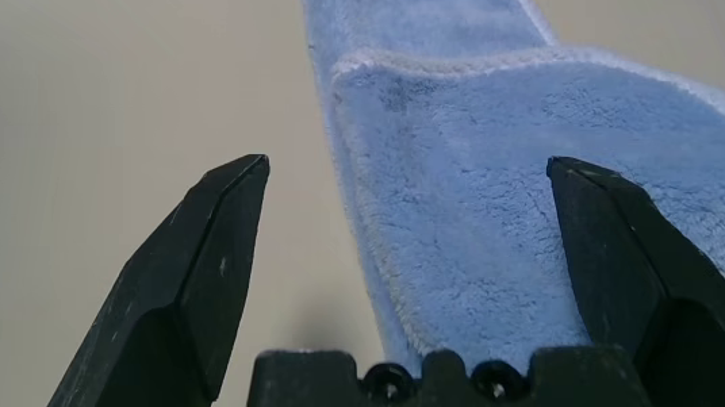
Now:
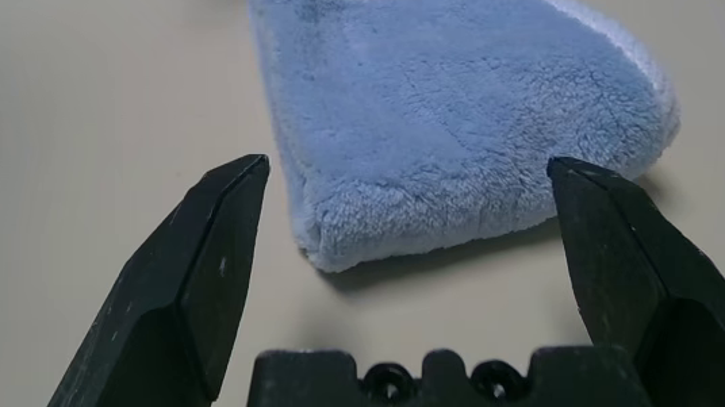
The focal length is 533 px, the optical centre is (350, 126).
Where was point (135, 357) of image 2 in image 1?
on the gripper
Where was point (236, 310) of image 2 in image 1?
on the gripper
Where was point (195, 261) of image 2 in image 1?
on the gripper
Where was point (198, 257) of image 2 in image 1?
on the gripper
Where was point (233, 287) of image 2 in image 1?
on the gripper
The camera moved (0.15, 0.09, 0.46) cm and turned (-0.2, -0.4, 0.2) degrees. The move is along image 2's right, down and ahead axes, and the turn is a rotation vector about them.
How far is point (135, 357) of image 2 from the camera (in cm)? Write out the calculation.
Match in image 1: it moves with the camera, so can't triangulate
Depth ≈ 7.1 cm
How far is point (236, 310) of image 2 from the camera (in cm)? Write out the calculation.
Match in image 1: it moves with the camera, so can't triangulate
Depth ≈ 10.2 cm
